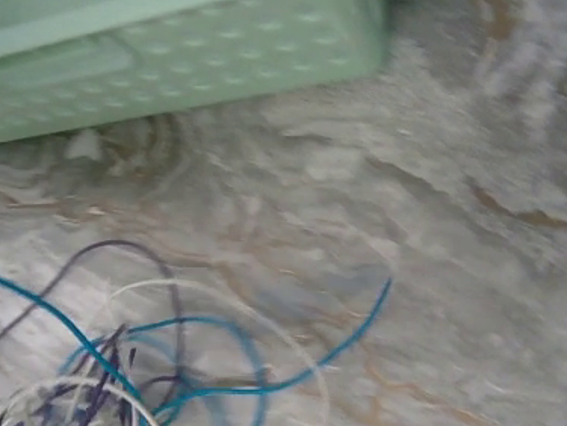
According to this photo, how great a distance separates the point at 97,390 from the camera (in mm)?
247

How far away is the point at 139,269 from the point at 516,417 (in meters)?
0.165

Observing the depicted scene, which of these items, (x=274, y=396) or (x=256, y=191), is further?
(x=256, y=191)

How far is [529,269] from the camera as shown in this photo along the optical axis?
0.196m

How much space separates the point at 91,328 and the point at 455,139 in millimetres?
176

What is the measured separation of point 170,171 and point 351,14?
0.113 metres

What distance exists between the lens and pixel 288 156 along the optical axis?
249 millimetres

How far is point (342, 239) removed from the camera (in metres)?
0.228

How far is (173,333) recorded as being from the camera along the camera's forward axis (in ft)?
0.807

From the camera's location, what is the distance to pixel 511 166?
0.210 meters

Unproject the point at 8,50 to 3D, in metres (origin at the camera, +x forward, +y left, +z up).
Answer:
(0.210, 0.094, 0.055)

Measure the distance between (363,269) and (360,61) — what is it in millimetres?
80

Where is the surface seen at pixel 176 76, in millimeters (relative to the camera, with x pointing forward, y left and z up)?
(242, 42, 54)

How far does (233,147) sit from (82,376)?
4.72 inches

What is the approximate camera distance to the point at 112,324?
0.855 ft

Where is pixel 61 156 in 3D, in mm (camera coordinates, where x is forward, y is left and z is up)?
(304, 112, 28)

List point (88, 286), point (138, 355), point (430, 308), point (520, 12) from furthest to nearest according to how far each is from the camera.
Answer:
point (88, 286) → point (138, 355) → point (520, 12) → point (430, 308)

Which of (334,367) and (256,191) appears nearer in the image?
(334,367)

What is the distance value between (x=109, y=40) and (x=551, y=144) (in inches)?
6.20

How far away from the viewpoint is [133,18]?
18.9cm

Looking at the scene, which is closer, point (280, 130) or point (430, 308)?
point (430, 308)

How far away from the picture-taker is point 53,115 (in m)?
0.281

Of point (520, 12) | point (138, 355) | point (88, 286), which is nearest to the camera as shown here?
point (520, 12)
